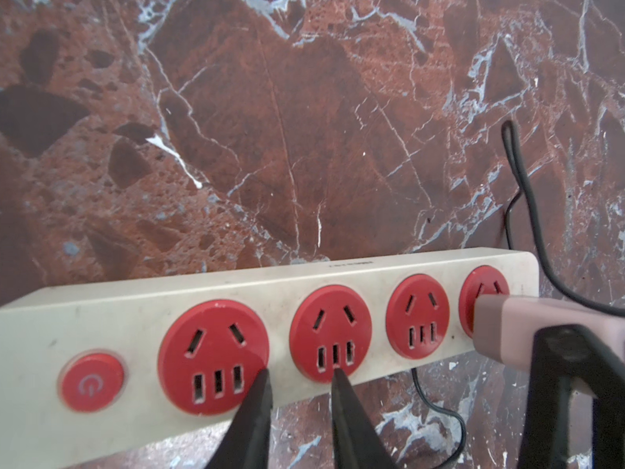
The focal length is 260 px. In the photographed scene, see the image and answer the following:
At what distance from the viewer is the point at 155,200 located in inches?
4.17

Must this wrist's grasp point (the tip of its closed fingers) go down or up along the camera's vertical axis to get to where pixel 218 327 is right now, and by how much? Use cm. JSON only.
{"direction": "up", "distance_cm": 2.1}

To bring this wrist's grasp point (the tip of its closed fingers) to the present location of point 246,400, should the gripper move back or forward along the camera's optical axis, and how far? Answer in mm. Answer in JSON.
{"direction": "back", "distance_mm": 18}

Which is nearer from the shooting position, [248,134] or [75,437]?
[75,437]

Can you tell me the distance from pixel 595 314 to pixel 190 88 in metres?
0.175

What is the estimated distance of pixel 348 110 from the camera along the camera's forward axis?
0.142 m

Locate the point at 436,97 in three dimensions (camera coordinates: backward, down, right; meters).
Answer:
(-0.167, -0.080, 0.077)

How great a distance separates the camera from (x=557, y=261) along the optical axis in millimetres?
222

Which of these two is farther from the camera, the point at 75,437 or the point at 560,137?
the point at 560,137

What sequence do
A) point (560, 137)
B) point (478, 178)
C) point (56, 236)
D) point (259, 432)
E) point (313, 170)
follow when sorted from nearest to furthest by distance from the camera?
1. point (259, 432)
2. point (56, 236)
3. point (313, 170)
4. point (478, 178)
5. point (560, 137)

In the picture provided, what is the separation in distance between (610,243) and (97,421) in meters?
0.384

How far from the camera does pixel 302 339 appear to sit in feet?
0.329

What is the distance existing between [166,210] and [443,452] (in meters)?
0.214

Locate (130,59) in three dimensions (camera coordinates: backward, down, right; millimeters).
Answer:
(-101, -66, -73)

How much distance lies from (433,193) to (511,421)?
172mm

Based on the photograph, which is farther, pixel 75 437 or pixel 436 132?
pixel 436 132

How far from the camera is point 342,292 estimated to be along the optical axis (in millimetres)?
107

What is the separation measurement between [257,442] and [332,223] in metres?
0.094

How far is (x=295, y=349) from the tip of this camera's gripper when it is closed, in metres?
0.010

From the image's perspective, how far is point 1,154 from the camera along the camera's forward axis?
86 mm

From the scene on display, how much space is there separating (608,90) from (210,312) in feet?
1.212

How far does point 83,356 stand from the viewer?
0.243 feet

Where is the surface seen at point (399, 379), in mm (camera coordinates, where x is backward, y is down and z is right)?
(-159, 80, 51)

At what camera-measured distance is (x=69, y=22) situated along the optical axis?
93 mm

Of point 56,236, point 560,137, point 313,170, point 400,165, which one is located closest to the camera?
point 56,236

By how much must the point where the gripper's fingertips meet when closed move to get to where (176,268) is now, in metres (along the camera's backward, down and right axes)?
(-0.014, -0.036, -0.053)

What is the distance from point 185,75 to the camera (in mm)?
110
